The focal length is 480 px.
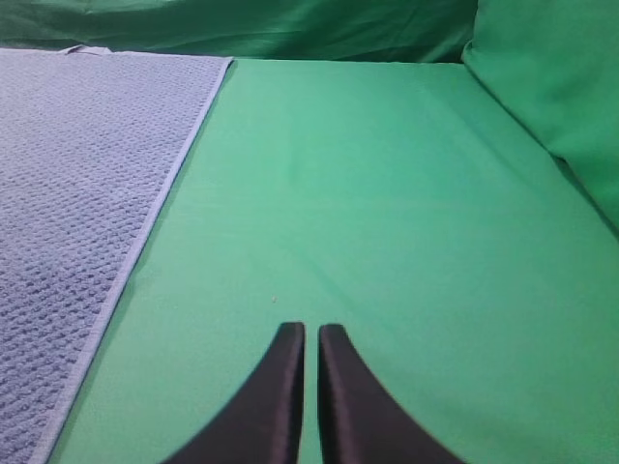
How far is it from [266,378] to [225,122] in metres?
0.407

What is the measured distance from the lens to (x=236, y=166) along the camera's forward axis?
0.408 m

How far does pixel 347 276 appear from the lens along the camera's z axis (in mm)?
313

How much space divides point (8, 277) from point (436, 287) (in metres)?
0.263

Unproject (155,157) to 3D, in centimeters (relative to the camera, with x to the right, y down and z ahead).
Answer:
(-13.2, -5.4, 41.1)

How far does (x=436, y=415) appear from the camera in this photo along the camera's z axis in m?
0.242

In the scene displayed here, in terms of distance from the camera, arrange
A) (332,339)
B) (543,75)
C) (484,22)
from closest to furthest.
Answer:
(332,339)
(543,75)
(484,22)

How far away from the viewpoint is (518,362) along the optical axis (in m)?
0.267

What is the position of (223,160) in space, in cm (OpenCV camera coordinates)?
(-7.4, -5.1, 41.4)

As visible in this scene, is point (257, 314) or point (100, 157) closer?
point (257, 314)

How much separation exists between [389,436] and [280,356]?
0.103 ft

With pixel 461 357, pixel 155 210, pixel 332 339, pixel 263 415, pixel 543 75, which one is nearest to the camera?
pixel 263 415

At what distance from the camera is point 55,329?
264 mm

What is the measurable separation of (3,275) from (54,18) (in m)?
0.532

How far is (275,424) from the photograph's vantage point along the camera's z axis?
0.074m

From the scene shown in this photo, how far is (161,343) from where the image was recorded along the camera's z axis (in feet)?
0.880

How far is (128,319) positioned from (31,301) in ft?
0.176

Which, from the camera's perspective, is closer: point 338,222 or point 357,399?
point 357,399

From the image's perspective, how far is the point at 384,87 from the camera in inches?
21.41

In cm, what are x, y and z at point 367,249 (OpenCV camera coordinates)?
(4.0, 2.1, 33.4)

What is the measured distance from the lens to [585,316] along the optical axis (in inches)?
11.63

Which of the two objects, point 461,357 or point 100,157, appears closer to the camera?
point 461,357

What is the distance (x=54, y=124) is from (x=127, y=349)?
0.282m
